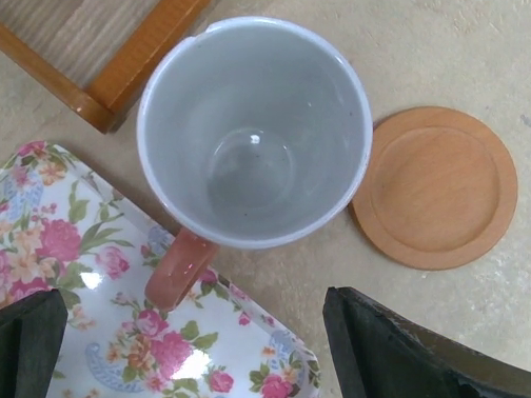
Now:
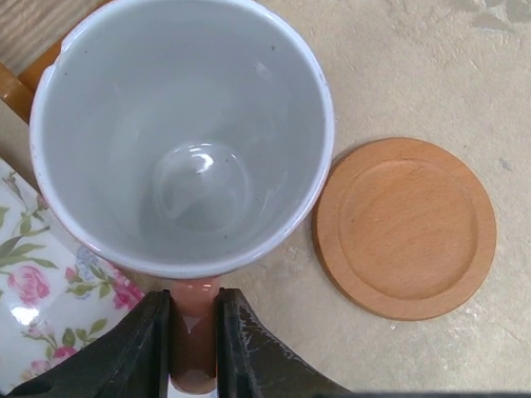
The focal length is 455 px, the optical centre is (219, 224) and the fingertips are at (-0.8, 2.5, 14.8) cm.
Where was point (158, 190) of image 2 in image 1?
[217, 173]
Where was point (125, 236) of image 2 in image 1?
[205, 216]
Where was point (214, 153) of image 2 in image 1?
[258, 137]
